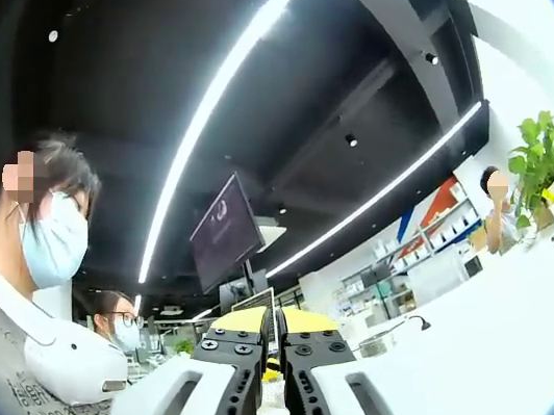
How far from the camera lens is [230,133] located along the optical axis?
2.58 metres

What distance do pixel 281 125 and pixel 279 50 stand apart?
98.3 cm

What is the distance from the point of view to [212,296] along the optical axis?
219.86 inches

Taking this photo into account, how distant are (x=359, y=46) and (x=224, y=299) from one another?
3224mm

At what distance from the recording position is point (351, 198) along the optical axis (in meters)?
4.14

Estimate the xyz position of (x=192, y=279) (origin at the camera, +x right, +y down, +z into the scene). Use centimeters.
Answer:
(-218.3, 184.9, 515.3)

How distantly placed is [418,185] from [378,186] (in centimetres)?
120.7

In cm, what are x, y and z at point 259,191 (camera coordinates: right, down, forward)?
(-27.2, -24.8, 347.3)

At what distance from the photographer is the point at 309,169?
332.5cm

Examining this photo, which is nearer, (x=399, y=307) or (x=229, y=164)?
(x=229, y=164)

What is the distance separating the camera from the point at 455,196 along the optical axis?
385.0cm

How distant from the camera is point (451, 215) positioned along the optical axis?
3.91 m

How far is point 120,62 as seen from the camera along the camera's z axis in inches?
57.42

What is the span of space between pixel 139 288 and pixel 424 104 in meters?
7.74

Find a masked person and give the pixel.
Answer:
[32,261]

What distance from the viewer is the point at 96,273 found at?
13.407ft

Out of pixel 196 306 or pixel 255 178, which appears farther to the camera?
pixel 196 306

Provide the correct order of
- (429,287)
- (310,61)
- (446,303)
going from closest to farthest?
(446,303)
(429,287)
(310,61)
